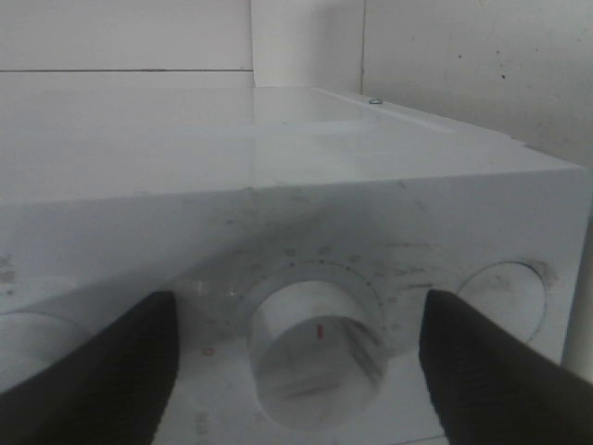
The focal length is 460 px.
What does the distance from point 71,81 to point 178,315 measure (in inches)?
29.38

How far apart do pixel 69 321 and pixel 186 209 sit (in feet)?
0.133

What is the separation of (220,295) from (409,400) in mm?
73

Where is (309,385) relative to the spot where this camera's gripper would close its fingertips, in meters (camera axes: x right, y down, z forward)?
(0.003, 0.016, 0.001)

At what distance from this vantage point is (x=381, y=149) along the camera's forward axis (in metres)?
0.166

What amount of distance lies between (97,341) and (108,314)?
0.107 feet

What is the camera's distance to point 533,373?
0.079m

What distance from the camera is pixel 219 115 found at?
9.37 inches

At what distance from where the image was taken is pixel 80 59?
0.745 m

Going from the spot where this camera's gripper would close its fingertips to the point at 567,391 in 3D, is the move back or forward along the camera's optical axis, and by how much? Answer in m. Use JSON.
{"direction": "back", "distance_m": 0.047}

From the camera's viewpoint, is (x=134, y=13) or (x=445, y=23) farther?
(x=134, y=13)

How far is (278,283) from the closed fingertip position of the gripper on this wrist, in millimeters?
13

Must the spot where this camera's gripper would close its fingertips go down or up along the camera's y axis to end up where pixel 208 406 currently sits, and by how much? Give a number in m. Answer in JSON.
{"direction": "down", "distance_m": 0.028}

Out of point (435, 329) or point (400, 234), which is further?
point (400, 234)

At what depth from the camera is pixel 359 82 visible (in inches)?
15.49

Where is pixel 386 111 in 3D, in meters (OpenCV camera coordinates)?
(0.052, -0.053, 0.267)

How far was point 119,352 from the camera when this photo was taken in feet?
0.283

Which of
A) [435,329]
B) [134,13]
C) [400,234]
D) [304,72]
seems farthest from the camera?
[134,13]

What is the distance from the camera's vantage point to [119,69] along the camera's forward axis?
76.6 centimetres

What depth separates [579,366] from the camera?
0.576 feet

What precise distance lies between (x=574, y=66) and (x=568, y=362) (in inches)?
4.42

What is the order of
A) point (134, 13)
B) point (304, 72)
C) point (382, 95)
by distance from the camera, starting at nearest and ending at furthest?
point (382, 95) → point (304, 72) → point (134, 13)

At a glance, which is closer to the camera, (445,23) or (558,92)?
(558,92)

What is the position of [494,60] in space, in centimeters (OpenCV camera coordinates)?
(9.2, -6.6, 21.6)

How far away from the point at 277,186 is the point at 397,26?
9.40 inches

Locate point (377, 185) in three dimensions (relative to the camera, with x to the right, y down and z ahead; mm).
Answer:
(22, -5, 127)

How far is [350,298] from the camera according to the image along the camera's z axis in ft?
0.418
